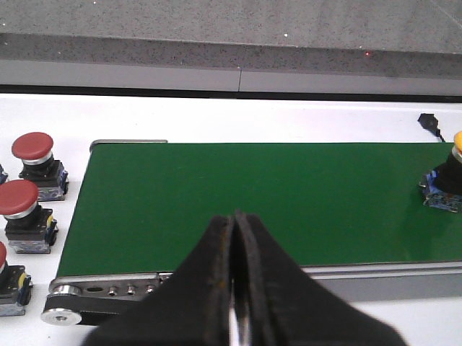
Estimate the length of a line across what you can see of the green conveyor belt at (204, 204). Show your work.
Physical size ~ 32.6 cm
Edges: (75, 210), (420, 196)
Size in the image = sqrt((420 - 75)**2 + (210 - 196)**2) = 345 px
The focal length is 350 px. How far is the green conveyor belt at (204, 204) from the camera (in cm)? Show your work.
Depth = focal length * physical size / size in the image = 350 * 32.6 / 345 = 33.1 cm
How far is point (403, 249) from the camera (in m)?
0.31
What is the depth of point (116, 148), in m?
0.37
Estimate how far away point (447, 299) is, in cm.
34.9
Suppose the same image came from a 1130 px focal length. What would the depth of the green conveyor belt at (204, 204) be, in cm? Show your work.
Depth = focal length * physical size / size in the image = 1130 * 32.6 / 345 = 106.8 cm
